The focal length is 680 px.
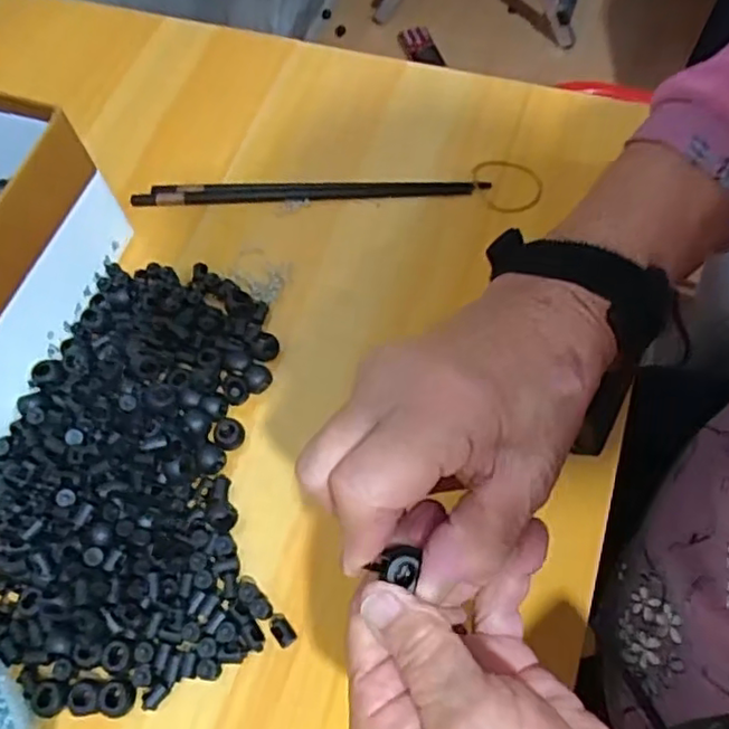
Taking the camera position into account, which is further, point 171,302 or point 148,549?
point 171,302

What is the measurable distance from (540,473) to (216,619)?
0.649 feet

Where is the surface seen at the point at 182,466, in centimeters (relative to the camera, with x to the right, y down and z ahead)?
(-10.0, 5.6, 37.6)

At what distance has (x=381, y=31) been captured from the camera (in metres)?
1.35

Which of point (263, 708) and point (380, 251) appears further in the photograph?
point (380, 251)

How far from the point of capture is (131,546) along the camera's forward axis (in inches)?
14.16

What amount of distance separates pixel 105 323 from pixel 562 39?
3.588ft

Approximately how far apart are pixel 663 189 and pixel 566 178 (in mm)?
207

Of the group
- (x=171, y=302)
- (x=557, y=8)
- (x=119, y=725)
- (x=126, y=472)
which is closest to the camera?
(x=119, y=725)

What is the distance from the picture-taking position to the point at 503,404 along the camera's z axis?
0.22 m

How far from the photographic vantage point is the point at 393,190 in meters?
0.48

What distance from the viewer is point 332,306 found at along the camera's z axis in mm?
436

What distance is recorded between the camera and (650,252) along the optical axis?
10.73 inches

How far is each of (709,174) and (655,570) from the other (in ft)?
0.69

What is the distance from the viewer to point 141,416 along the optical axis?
0.39m

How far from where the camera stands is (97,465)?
370 millimetres

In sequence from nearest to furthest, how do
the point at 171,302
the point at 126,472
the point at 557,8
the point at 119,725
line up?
the point at 119,725, the point at 126,472, the point at 171,302, the point at 557,8

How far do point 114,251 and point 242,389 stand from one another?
0.14 meters

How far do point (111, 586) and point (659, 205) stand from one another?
31.6 centimetres

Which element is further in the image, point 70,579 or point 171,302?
point 171,302

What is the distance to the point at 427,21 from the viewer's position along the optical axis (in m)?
1.32

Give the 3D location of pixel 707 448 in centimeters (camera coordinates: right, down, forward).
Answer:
(19.4, 4.8, 38.6)

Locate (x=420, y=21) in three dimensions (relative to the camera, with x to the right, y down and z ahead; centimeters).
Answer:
(10.9, -66.4, 132.5)
